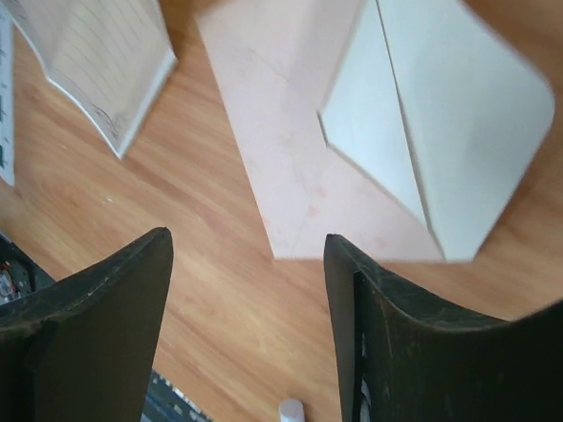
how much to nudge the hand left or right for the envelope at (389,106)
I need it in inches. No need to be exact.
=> It's 3 inches right.
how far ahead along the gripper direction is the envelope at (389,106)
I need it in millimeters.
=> Estimated 76 millimeters.
